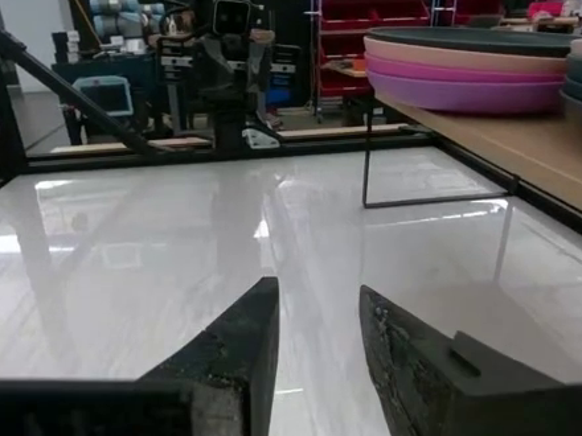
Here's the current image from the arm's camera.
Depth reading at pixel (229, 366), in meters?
0.062 m.
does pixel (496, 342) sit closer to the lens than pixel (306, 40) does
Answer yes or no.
Yes.
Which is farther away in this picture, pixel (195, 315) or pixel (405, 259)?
Pixel (405, 259).
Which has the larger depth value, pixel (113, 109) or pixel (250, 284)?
Pixel (113, 109).
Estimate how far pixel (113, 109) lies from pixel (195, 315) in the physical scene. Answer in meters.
2.173 m.
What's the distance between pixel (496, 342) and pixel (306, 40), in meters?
3.749 m.
